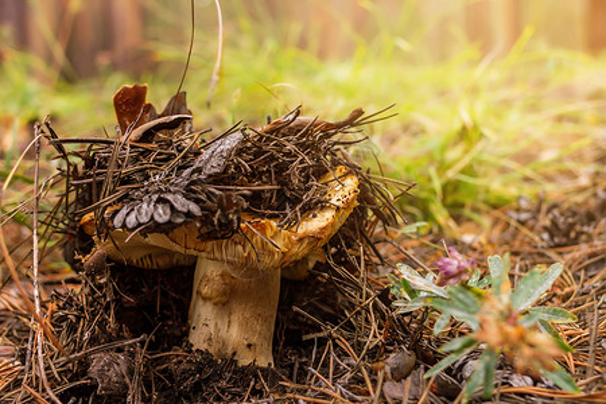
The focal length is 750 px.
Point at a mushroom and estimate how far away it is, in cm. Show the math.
Location: (237, 268)
Edges: (111, 257), (356, 204)
Apparent size = √((356 - 111)² + (257 - 204)²) = 251 px
Real size ≈ 9.8 cm
Depth = focal length · real size / apparent size = 750 · 9.8 / 251 = 29.3 cm
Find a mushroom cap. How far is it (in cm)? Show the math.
Location: (243, 244)
Edges: (111, 257), (350, 212)
Apparent size = √((350 - 111)² + (257 - 212)²) = 243 px
Real size ≈ 9.0 cm
Depth = focal length · real size / apparent size = 750 · 9.0 / 243 = 27.8 cm
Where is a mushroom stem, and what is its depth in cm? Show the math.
Location: (234, 311)
Edges: (214, 260), (259, 365)
Apparent size = √((259 - 214)² + (365 - 260)²) = 114 px
Real size ≈ 4.5 cm
Depth = focal length · real size / apparent size = 750 · 4.5 / 114 = 29.6 cm
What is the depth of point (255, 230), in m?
0.260
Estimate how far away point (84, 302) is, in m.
0.299
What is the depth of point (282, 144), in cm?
29.6
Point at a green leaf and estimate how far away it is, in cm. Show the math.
Location: (447, 361)
Edges: (423, 376), (476, 344)
Apparent size = √((476 - 423)² + (376 - 344)²) = 62 px
Real size ≈ 2.0 cm
Depth = focal length · real size / apparent size = 750 · 2.0 / 62 = 24.2 cm
